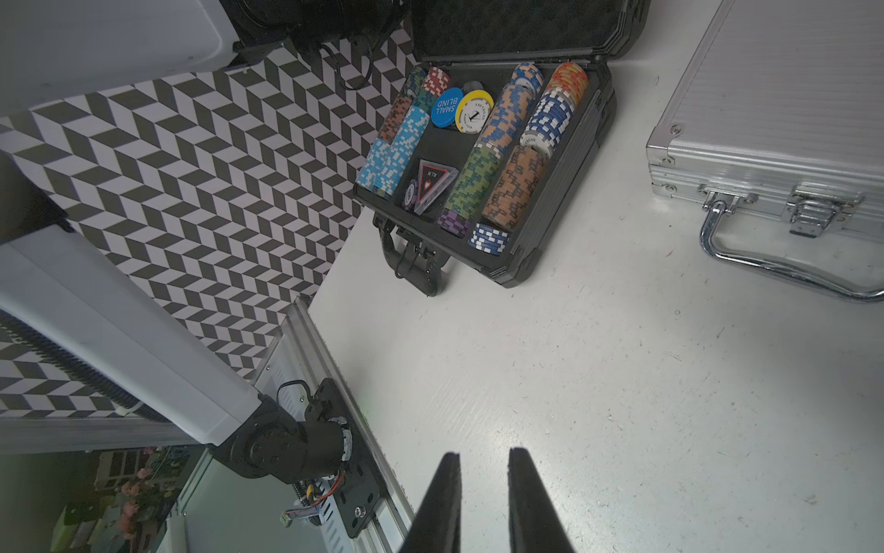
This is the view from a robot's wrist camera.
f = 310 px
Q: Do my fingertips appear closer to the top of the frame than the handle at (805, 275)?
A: No.
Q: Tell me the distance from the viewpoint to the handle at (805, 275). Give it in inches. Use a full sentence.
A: The handle at (805, 275) lies at roughly 7.7 inches from the camera.
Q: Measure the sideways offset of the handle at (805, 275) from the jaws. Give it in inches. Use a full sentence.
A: The lateral offset of the handle at (805, 275) from the gripper fingertips is 8.7 inches right.
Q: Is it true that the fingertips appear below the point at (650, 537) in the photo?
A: No.
